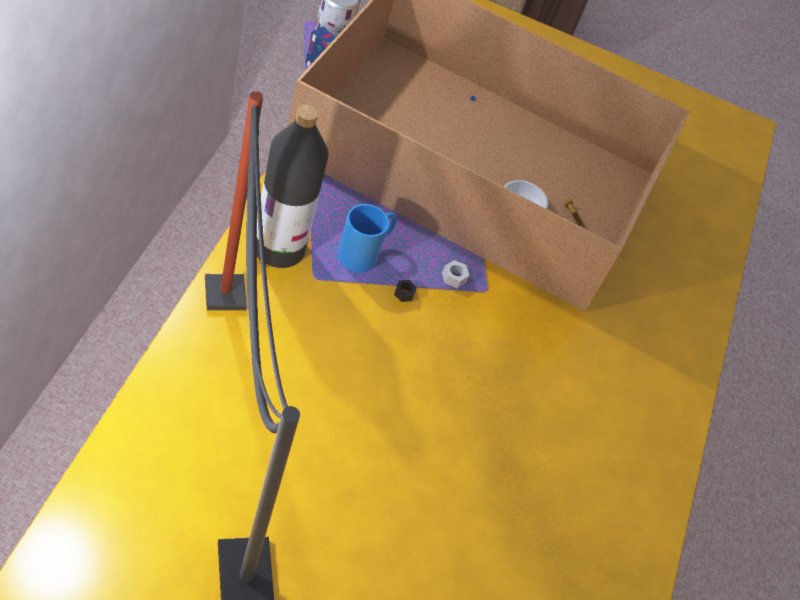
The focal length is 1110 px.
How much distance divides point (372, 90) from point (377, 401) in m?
0.687

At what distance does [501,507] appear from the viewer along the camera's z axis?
5.408 feet

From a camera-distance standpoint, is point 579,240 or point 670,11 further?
point 670,11

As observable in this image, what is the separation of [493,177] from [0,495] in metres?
1.177

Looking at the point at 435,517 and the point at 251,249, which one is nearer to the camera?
the point at 251,249

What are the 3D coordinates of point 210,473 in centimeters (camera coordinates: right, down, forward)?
(-26.9, 24.6, 157.8)

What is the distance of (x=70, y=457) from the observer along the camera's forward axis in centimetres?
233.3

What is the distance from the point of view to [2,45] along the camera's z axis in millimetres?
1595

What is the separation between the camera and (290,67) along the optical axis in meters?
3.187

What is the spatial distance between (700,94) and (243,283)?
44.20 inches

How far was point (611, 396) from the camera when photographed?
181.5cm

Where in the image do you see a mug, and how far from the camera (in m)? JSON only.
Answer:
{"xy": [362, 246], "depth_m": 1.797}

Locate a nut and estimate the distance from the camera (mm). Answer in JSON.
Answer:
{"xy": [453, 278], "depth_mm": 1861}

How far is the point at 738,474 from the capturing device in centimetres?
268.2

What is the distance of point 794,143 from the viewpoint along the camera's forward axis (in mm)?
3483

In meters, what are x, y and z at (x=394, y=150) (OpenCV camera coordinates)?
(-0.009, -0.248, 1.851)

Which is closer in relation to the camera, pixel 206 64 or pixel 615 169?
pixel 615 169

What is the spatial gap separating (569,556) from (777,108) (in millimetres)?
2385

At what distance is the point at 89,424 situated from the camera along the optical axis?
93.98 inches
